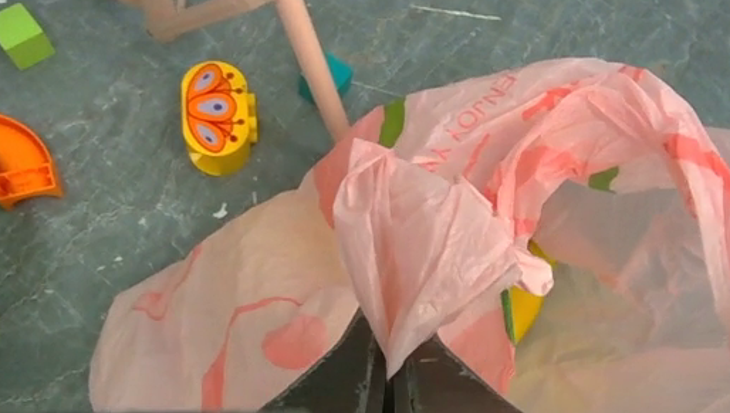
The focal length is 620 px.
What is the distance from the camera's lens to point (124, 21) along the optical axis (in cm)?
42.1

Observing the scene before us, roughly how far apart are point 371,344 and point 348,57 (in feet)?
1.168

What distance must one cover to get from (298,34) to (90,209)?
0.176 meters

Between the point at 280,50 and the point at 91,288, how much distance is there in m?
0.197

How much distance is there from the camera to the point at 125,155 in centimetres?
39.1

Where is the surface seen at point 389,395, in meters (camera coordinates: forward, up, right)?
(0.088, -0.027, 0.004)

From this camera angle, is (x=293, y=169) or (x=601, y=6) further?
(x=601, y=6)

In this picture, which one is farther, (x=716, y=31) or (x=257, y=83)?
(x=716, y=31)

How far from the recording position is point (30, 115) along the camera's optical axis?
0.391m

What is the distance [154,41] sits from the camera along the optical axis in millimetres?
420

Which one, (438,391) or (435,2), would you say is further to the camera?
(435,2)

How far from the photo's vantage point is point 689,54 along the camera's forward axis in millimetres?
486

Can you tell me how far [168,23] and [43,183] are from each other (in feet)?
0.385

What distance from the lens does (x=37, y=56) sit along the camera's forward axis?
0.398m

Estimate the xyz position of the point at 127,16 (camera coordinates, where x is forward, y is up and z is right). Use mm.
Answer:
(423, 127, -158)

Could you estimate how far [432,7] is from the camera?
0.463 metres

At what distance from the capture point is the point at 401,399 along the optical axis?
3.28 inches

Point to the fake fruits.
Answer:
(523, 308)
